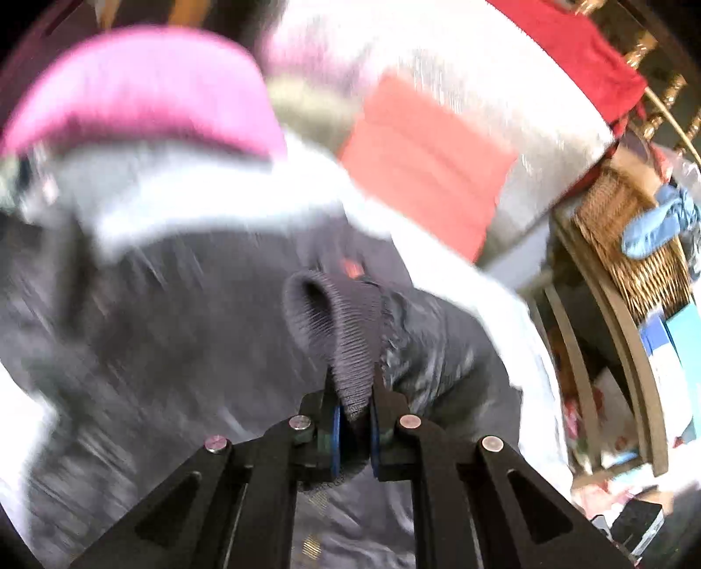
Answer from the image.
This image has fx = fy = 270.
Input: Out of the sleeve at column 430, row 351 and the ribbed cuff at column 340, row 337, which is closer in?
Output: ribbed cuff
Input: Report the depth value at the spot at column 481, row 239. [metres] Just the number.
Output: 0.621
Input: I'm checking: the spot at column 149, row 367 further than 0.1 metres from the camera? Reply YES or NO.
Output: YES
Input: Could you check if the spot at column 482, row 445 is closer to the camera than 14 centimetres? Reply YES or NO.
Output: YES
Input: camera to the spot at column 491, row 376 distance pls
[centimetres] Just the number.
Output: 21.5
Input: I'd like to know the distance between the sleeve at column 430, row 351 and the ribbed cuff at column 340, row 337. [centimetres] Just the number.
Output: 11.4
